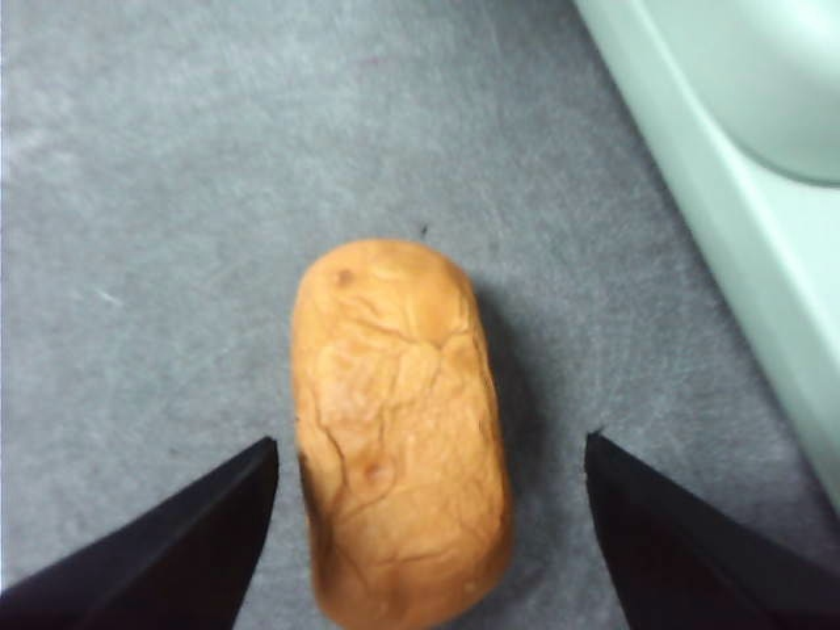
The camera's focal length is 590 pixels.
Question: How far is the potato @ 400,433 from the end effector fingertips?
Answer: Close to 9 mm.

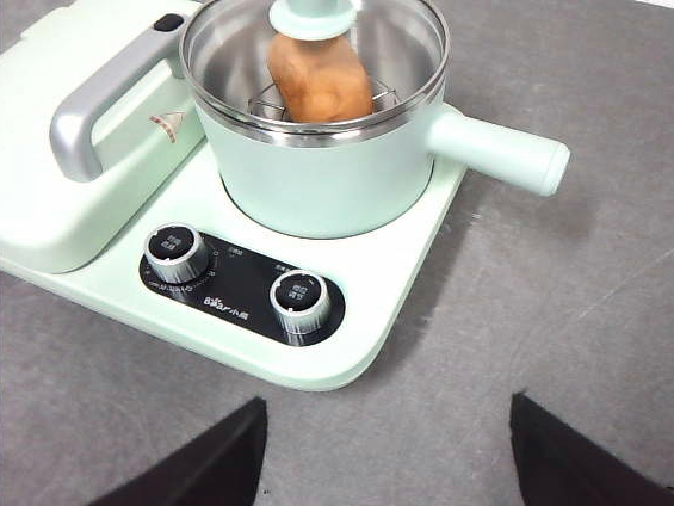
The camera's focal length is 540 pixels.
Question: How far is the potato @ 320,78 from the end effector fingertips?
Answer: Close to 248 mm.

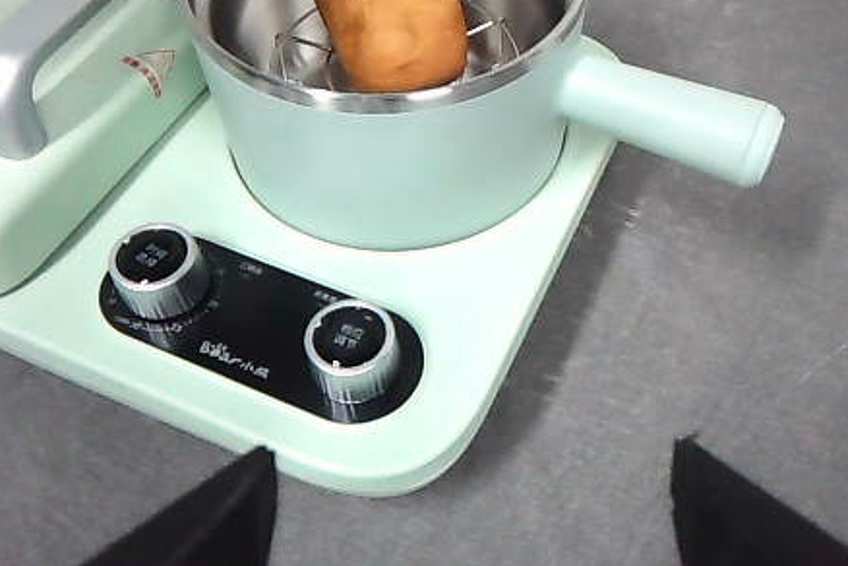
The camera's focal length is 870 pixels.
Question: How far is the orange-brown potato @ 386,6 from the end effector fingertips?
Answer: Close to 243 mm.

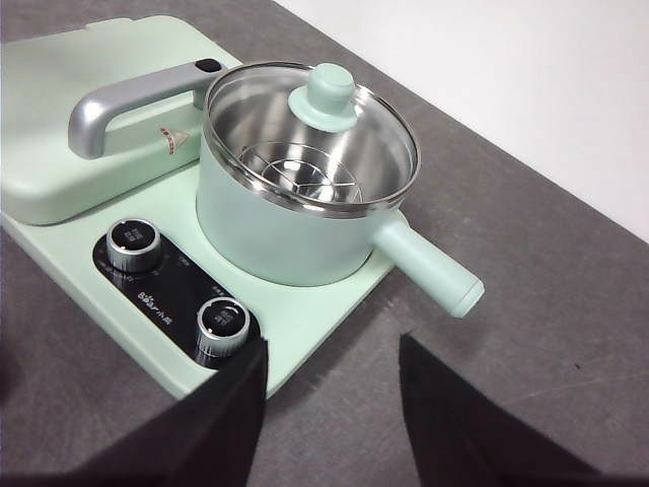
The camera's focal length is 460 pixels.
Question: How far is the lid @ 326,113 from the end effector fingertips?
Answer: Close to 215 mm.

